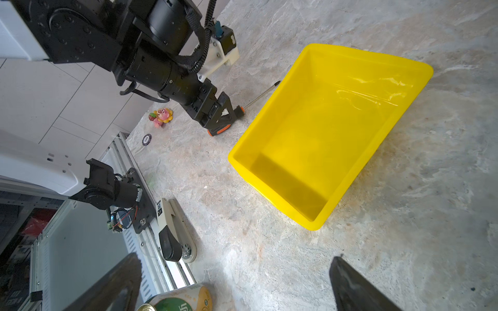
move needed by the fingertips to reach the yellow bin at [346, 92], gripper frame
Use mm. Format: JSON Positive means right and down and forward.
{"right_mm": 196, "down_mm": -52, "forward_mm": 276}
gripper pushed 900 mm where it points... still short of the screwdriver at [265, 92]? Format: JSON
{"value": false}
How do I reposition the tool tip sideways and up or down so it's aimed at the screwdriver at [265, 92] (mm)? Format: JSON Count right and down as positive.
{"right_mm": 61, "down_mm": -40}
